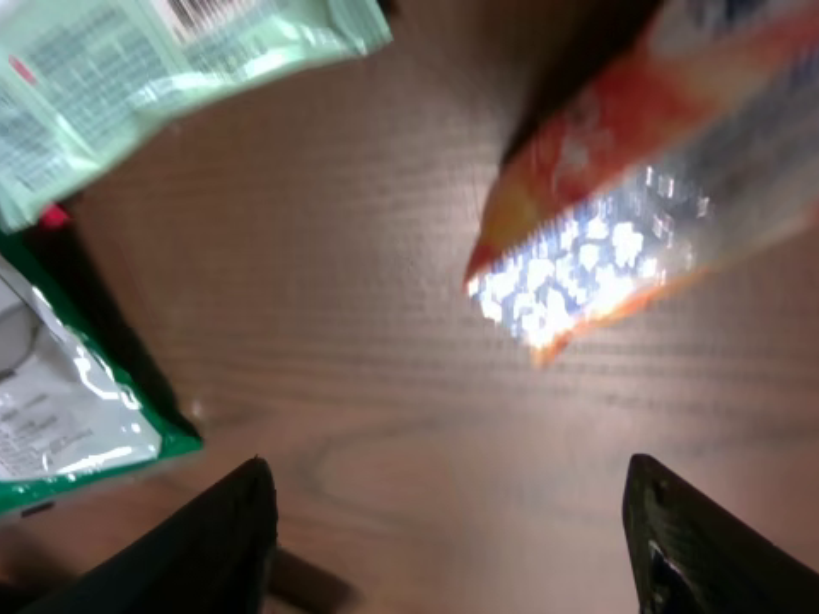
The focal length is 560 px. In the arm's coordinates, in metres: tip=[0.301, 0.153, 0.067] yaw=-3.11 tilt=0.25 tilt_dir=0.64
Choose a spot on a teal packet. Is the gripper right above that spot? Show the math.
Teal packet: at (57, 79)
Where the gripper would land: (500, 277)
Gap right in the image ≈ -0.107 m
Gap up in the image ≈ 0.054 m
Image right, in the arm's axes = (cos(yaw), sin(yaw)) = (cos(-3.11), sin(-3.11)) = (-1.000, -0.032)
Image up, in the arm's axes = (-sin(yaw), cos(yaw)) = (0.032, -1.000)
Move = gap right * image right + gap up * image up = -0.107 * (-1.000, -0.032) + 0.054 * (0.032, -1.000) = (0.109, -0.051) m
New position = tip + move = (0.301, 0.153) + (0.109, -0.051) = (0.410, 0.102) m
Length of the move = sqrt(0.109^2 + (-0.051)^2) = 0.120 m
Lined up (within 0.02 m)? 0.120 >= 0.02, so no
